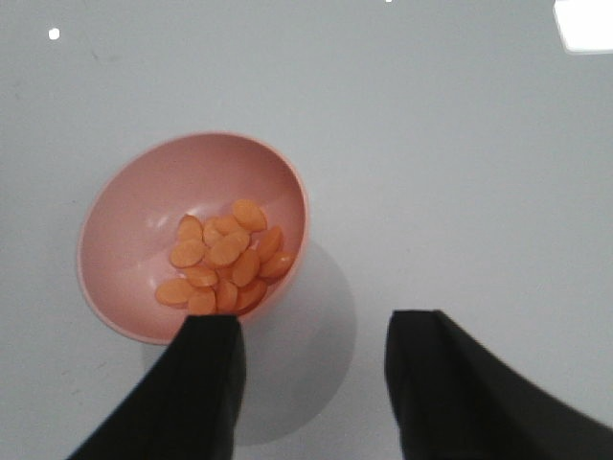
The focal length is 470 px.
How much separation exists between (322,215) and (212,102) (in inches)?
5.82

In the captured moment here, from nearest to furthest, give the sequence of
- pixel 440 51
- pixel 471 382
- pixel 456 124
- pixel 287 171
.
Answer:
pixel 471 382 < pixel 287 171 < pixel 456 124 < pixel 440 51

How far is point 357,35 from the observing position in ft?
1.357

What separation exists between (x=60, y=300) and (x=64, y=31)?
0.293 meters

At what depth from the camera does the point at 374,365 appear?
27.6 cm

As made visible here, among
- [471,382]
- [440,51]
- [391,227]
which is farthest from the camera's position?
[440,51]

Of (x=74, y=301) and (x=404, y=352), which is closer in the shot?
(x=404, y=352)

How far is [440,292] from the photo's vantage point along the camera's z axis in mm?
291

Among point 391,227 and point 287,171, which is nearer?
point 287,171

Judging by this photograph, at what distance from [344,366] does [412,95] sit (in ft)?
0.706

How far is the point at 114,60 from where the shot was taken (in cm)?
44.1

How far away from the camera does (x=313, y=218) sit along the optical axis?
329mm

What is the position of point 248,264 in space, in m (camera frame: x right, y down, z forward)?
(-0.035, 0.028, 0.294)

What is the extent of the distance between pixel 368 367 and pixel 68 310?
0.668 feet

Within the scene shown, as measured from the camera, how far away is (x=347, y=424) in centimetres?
26.3

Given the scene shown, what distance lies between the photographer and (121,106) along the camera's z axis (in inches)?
16.13

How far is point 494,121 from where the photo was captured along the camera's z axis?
0.349 m

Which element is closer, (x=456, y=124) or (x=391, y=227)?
(x=391, y=227)

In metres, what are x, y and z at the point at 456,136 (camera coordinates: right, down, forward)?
(0.112, -0.060, 0.347)

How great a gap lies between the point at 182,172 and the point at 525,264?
0.742 ft

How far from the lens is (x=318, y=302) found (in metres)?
0.298

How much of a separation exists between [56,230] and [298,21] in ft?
0.893

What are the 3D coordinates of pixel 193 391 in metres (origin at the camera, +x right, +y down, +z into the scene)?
(-0.019, 0.029, 0.080)
